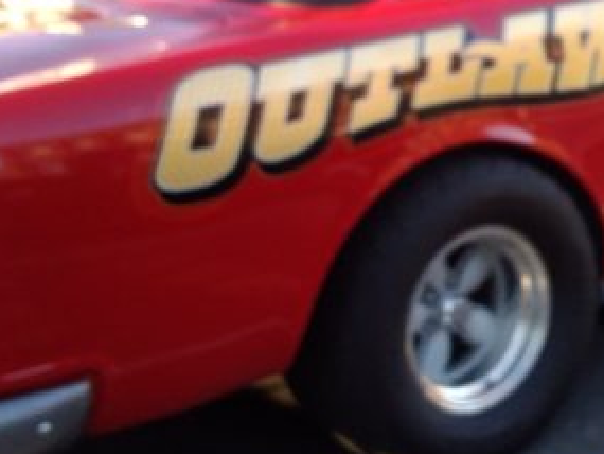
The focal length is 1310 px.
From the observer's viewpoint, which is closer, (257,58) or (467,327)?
(257,58)

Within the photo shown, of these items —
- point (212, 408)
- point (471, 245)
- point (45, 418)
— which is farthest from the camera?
point (212, 408)

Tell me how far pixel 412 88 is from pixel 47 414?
107 cm

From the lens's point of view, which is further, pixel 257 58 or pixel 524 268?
pixel 524 268

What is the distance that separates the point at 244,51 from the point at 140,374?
28.3 inches

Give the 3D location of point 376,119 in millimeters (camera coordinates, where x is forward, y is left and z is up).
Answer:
(3025, -170, 246)

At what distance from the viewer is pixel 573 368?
3530 millimetres

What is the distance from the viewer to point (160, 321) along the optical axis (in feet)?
9.35

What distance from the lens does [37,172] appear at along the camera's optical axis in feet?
8.68

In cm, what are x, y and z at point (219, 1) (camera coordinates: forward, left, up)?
(326, 20, 56)

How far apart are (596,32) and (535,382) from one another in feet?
3.08

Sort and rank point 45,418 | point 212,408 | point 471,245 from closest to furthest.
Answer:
point 45,418 → point 471,245 → point 212,408

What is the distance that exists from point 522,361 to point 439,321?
0.27 meters

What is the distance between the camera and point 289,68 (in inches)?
115

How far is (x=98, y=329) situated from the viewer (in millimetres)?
2789

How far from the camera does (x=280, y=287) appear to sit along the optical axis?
118 inches

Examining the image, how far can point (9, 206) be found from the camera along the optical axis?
2636 mm

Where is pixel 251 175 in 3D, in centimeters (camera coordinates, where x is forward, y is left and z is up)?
(287, 11, 11)

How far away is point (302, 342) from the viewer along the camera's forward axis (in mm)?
3152

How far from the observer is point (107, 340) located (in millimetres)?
2808

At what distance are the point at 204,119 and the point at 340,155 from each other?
343 mm

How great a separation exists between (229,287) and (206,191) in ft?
0.75
